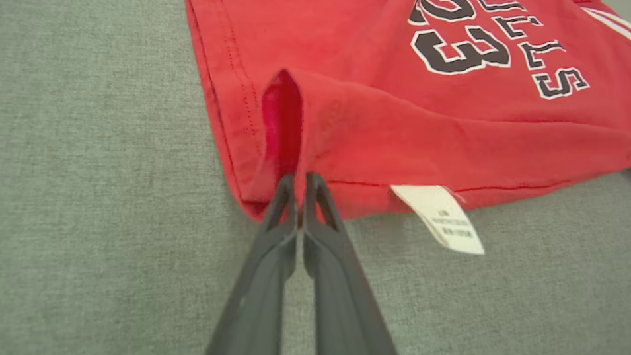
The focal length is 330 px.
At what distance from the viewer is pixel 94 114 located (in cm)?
12.8

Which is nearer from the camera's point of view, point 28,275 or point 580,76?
point 28,275

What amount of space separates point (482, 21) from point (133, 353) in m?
0.283

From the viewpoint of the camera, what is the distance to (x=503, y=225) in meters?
0.173

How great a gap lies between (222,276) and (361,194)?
65 mm

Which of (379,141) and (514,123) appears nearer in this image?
(379,141)

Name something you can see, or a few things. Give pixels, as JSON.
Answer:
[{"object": "small white label", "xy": [445, 219]}]

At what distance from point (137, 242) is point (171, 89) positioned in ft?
0.225

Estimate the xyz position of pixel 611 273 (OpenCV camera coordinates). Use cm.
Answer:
(16.4, 5.3, 18.9)

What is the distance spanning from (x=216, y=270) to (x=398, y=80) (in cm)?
13.5

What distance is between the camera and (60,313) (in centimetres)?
10.5

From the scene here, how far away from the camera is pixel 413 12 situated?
8.32 inches

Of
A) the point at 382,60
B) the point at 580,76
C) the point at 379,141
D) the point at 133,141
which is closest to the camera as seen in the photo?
the point at 133,141

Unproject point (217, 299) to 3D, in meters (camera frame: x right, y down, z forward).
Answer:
(-0.036, 0.044, 0.120)

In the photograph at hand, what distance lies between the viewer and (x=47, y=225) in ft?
0.362

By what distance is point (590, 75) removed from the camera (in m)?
0.246

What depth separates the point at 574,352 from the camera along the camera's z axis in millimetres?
163

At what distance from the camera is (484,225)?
0.170 metres
